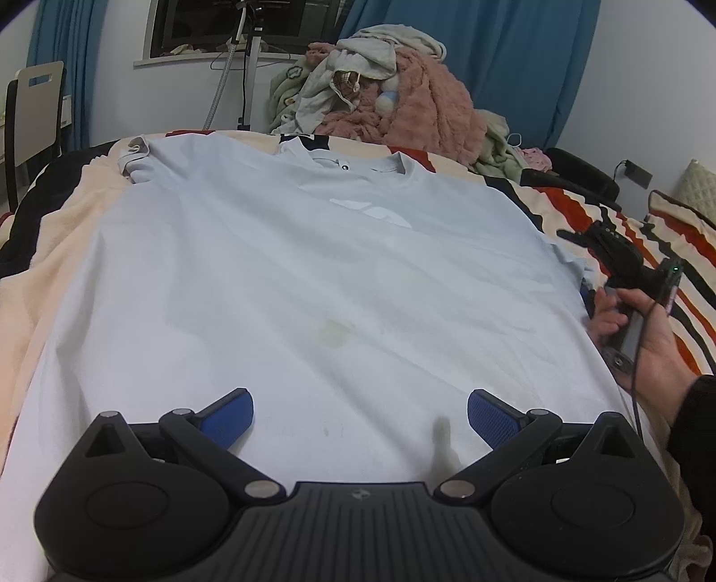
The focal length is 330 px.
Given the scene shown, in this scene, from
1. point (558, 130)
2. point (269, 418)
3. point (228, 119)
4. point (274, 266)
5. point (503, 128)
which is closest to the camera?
point (269, 418)

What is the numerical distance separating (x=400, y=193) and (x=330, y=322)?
0.981 ft

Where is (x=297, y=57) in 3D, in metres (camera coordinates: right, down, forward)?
(-0.302, -1.183, 1.186)

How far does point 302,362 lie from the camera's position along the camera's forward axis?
0.203 m

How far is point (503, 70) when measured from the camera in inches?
54.50

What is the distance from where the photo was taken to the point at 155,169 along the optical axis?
1.075 feet

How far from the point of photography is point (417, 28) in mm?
1195

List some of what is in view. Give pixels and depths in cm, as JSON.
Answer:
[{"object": "faint yellowish stain", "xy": [334, 334], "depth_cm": 22.3}, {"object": "pale blue T-shirt", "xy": [322, 278], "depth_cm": 26.3}]

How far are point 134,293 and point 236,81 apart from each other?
55.49 inches

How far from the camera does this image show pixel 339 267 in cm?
27.1

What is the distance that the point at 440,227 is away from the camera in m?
0.403

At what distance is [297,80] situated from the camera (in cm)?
110.5

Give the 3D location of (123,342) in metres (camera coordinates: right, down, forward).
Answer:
(-0.150, 0.019, 0.169)

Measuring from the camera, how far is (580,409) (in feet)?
0.735

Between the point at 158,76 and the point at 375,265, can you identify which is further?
the point at 158,76

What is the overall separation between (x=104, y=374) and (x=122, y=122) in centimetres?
188.3

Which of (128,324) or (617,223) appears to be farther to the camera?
(617,223)

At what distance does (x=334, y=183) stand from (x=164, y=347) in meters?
0.303
